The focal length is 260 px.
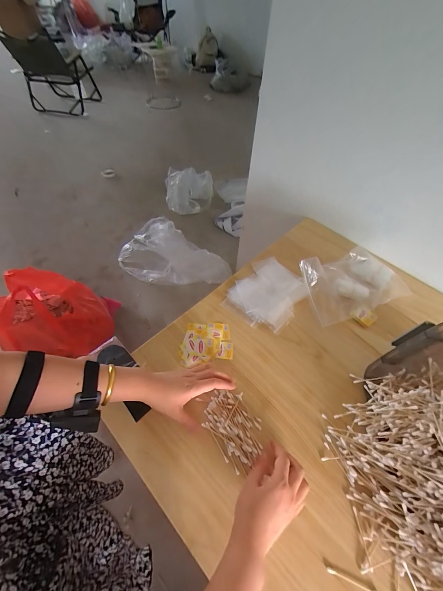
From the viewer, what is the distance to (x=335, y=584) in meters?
0.362

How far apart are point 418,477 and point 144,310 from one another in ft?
3.470

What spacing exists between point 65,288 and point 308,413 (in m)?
0.876

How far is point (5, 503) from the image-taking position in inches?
15.09

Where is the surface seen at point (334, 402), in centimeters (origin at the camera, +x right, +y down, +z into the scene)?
(22.0, 20.8, 50.3)

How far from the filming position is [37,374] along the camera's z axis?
35.1cm

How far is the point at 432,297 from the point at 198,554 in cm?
73.3

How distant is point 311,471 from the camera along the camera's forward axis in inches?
17.08

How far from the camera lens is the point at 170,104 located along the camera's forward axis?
2.258m

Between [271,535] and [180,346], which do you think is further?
[180,346]

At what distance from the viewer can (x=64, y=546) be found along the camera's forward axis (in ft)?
1.473

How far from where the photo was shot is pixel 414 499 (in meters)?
0.387

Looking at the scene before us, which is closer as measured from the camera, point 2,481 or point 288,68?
point 2,481

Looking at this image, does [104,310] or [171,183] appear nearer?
[104,310]

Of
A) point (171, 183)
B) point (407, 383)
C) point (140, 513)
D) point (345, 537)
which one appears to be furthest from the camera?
point (171, 183)

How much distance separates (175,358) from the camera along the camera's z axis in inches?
21.42

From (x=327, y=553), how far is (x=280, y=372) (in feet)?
0.889

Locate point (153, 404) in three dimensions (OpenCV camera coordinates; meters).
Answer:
(-0.116, 0.186, 0.439)

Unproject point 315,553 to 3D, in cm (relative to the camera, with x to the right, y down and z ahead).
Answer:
(13.9, 37.9, 37.9)

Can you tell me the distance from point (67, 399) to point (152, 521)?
71.9cm

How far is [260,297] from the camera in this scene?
0.602 meters

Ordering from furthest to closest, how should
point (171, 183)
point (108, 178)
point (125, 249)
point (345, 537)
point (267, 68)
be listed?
point (108, 178), point (171, 183), point (125, 249), point (267, 68), point (345, 537)

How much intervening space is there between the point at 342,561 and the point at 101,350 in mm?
542
